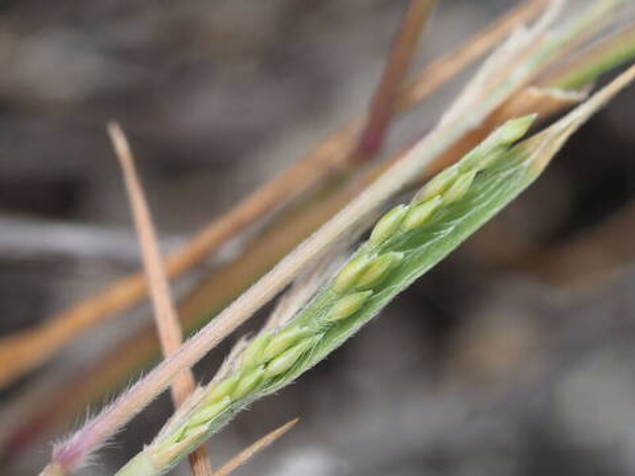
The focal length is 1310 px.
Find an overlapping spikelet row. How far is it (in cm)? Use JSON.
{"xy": [342, 291], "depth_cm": 6.1}
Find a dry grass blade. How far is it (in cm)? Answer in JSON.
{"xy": [164, 320], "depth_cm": 7.5}
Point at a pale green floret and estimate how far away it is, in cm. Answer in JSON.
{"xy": [437, 184], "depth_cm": 6.0}
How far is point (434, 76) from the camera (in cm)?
8.7
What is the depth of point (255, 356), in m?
0.060
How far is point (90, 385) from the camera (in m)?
0.097
